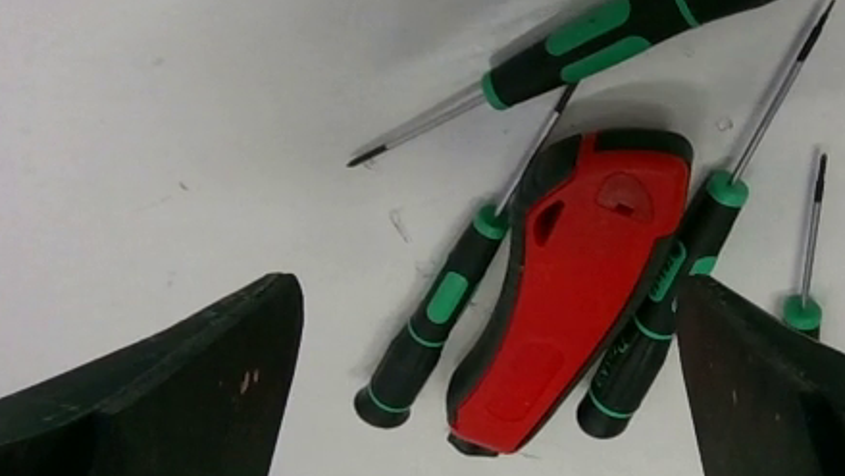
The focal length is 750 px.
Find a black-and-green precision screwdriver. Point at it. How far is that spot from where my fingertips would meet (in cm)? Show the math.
Where the fingertips would meet: pixel (485, 290), depth ~ 14.9 cm
Black-and-green precision screwdriver: pixel (632, 361), depth ~ 21.3 cm
Forward = object depth - fingertip depth = 21.3 - 14.9 = 6.4 cm
Right of the fingertips ~ 3.9 cm
Down from the fingertips ~ 2.7 cm
Straight-line distance = sqrt(forward**2 + right**2 + down**2) = sqrt(6.4**2 + 3.9**2 + 2.7**2) = 8.0 cm
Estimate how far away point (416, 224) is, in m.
0.215
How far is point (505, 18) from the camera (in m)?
0.171
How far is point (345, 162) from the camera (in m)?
0.205
